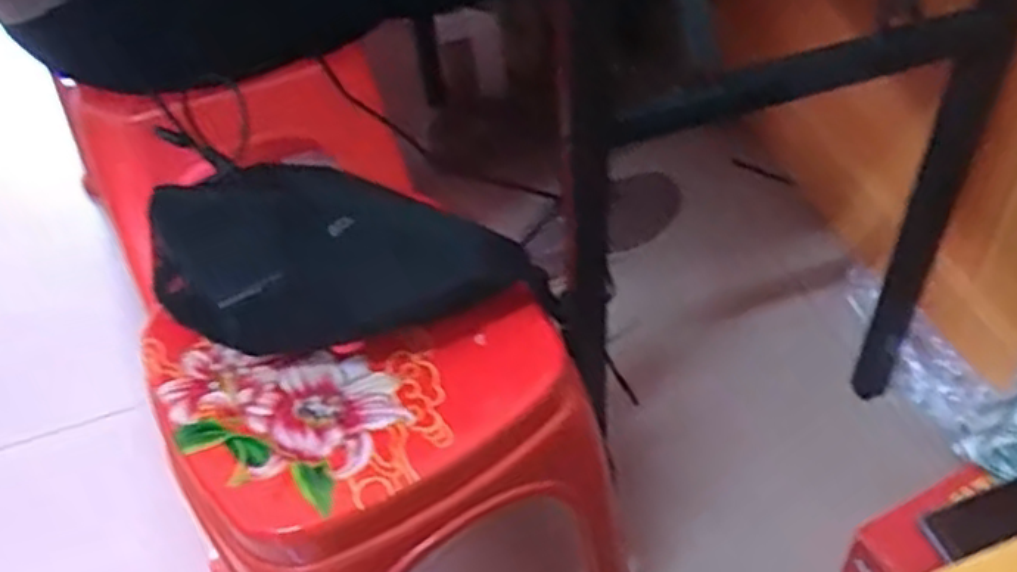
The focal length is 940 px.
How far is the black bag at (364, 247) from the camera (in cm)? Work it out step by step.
Edges: (153, 285), (529, 256)
True size ≈ 25.9 cm
Size in pixels = √((529 - 153)² + (285 - 256)²) = 377 px
Distance from the camera = focal length · true size / size in pixels = 940 · 25.9 / 377 = 64.6 cm
